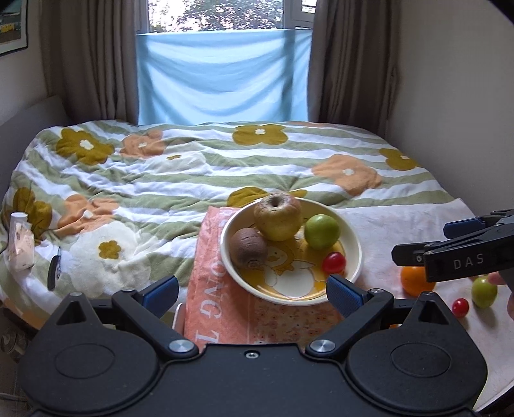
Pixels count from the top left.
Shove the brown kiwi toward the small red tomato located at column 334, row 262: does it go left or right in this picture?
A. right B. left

A.

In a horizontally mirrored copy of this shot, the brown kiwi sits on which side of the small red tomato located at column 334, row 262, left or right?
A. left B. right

B.

